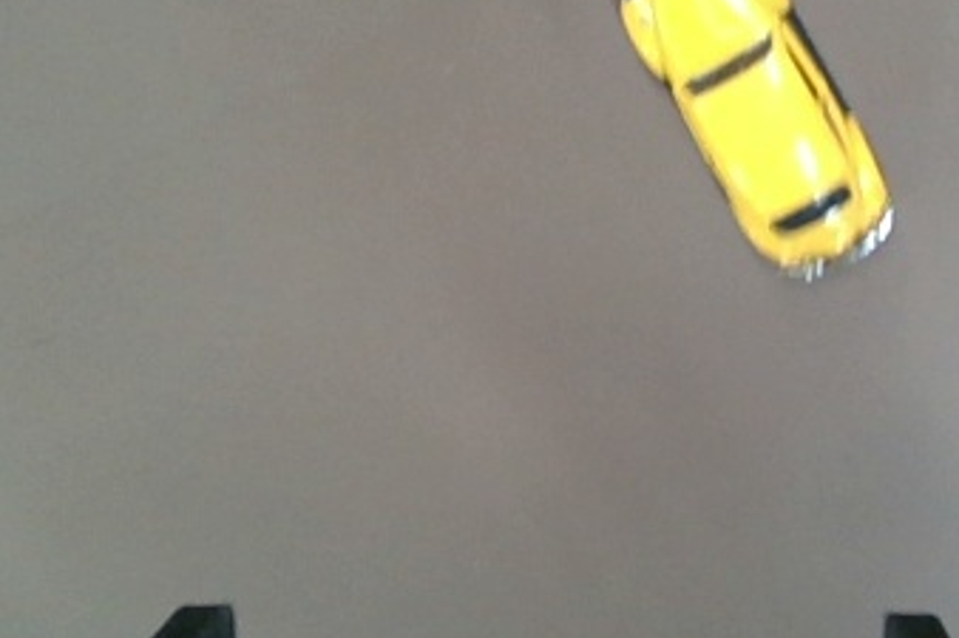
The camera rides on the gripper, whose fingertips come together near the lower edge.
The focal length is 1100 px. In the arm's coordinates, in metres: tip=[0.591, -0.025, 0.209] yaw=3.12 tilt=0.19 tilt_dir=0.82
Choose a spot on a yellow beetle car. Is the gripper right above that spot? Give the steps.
Yellow beetle car: pixel (713, 26)
Where the gripper would land: (683, 254)
Offset right in the picture ≈ 0.010 m
Offset up in the picture ≈ 0.077 m
Picture right, in the arm's axes = (cos(yaw), sin(yaw)) = (cos(3.12), sin(3.12)) = (-1.000, 0.022)
Picture up, in the arm's axes = (-sin(yaw), cos(yaw)) = (-0.022, -1.000)
Move = offset right × picture right + offset up × picture up = 0.010 × (-1.000, 0.022) + 0.077 × (-0.022, -1.000) = (-0.012, -0.077) m
Target = tip + move = (0.591, -0.025) + (-0.012, -0.077) = (0.579, -0.102) m
Distance to move = √((-0.012)² + (-0.077)²) = 0.078 m
Lined up (within 0.02 m)? 0.078 ≥ 0.02, so no
